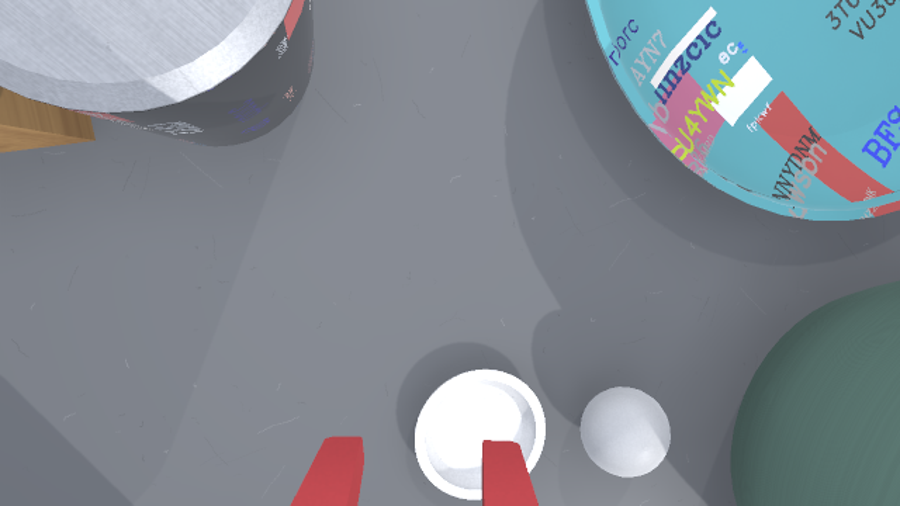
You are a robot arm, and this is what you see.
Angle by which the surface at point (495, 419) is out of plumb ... 90 degrees
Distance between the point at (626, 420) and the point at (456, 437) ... 2.5 inches
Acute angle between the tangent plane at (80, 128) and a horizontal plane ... 90 degrees
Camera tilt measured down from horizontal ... 77 degrees
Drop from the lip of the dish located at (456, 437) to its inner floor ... 0.2 inches
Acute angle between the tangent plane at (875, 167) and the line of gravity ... 64 degrees
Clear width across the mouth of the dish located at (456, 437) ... 1.7 inches
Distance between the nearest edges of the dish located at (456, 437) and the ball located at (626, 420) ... 0.5 inches
